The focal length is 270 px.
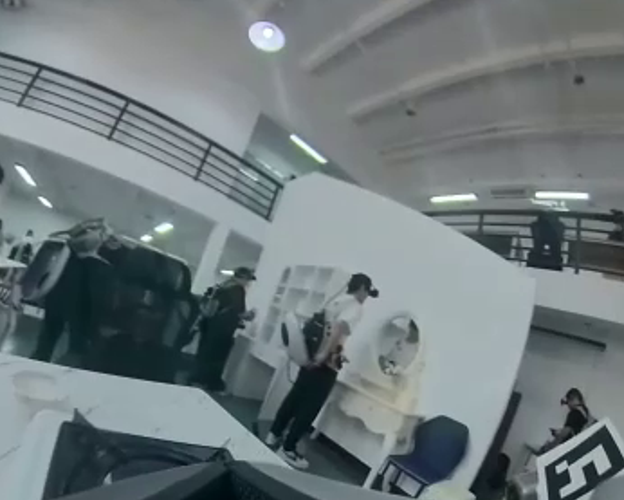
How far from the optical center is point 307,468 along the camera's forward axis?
1.883m

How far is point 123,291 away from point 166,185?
3.452 metres

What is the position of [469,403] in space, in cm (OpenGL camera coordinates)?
(135.4, -112.7, -196.3)

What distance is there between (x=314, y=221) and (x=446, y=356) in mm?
2597

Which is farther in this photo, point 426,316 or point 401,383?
point 426,316

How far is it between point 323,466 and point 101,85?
581.6 centimetres

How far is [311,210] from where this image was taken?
14.338ft

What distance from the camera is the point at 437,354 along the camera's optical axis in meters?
2.326

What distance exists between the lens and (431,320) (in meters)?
2.508

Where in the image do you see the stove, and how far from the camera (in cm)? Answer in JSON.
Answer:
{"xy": [112, 452], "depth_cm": 15.5}

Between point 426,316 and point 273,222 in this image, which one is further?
point 273,222

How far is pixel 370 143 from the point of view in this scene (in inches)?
282.32

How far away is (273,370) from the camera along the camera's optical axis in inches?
123.30

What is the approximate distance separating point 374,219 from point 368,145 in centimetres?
429.3

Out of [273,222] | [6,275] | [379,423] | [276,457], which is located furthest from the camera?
[273,222]

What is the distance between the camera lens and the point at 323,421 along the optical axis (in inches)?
103.63

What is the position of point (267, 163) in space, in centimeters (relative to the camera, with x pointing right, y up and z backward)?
(-88.0, 188.0, -595.8)

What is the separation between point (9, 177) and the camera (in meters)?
3.522
